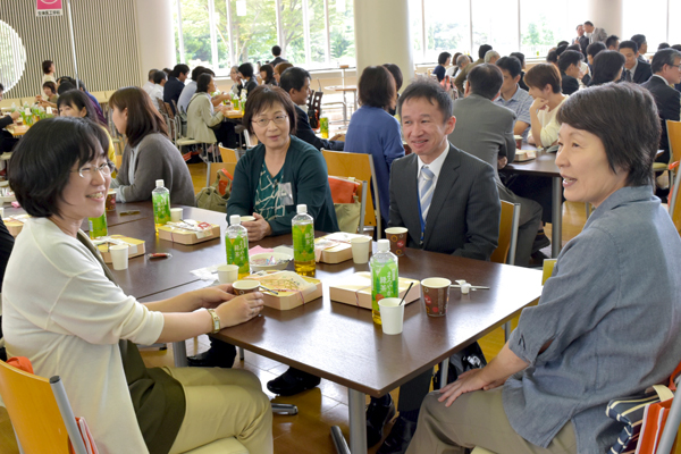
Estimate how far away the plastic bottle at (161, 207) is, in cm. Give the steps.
Opposite edges: (161, 179), (158, 235)
True size ≈ 24.3 cm
Size in pixels = √((161 - 158)² + (235 - 179)²) = 56 px
Focal length ≈ 620 px
Distance from the camera = focal length · true size / size in pixels = 620 · 24.3 / 56 = 269.0 cm
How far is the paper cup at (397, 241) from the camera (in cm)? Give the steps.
Opposite edges: (397, 226), (397, 256)
True size ≈ 10.1 cm
Size in pixels = 256 - 226 = 30 px
Distance from the camera = focal length · true size / size in pixels = 620 · 10.1 / 30 = 208.7 cm
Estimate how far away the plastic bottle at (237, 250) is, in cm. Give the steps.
Opposite edges: (235, 214), (238, 278)
True size ≈ 20.6 cm
Size in pixels = √((238 - 235)² + (278 - 214)²) = 64 px
Distance from the camera = focal length · true size / size in pixels = 620 · 20.6 / 64 = 199.6 cm
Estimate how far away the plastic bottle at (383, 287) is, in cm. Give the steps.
Opposite edges: (378, 239), (381, 323)
True size ≈ 21.6 cm
Size in pixels = √((381 - 378)² + (323 - 239)²) = 84 px
Distance from the camera = focal length · true size / size in pixels = 620 · 21.6 / 84 = 159.4 cm
